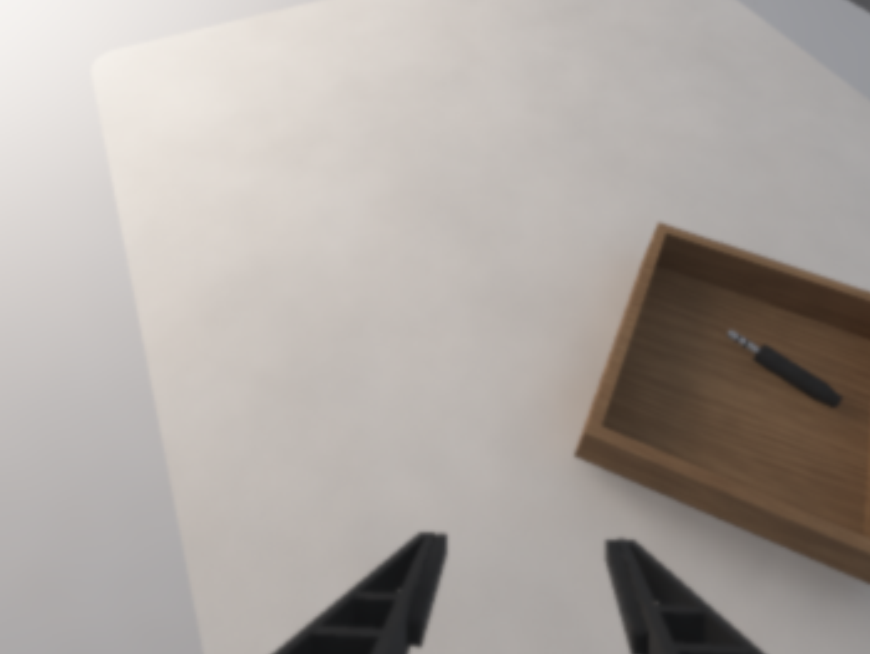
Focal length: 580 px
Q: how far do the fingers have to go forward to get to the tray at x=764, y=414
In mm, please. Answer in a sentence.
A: Ignoring sideways offset, the tray at x=764, y=414 is ahead of the fingertips along the tool axis by 126 mm.
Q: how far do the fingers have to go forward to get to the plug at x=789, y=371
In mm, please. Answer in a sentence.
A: Ignoring sideways offset, the plug at x=789, y=371 is ahead of the fingertips along the tool axis by 129 mm.
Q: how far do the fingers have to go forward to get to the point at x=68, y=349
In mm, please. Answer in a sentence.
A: Ignoring sideways offset, the point at x=68, y=349 is ahead of the fingertips along the tool axis by 119 mm.
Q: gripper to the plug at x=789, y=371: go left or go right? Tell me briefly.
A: The plug at x=789, y=371 lies to the gripper's right.
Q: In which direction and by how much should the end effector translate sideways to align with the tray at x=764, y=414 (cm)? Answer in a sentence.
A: Seen from the wrist camera, the tray at x=764, y=414 is offset from the fingertips by 9.5 cm right.
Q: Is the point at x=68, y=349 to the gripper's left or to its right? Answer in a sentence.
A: With the gripper as reference, the point at x=68, y=349 sits to the left.
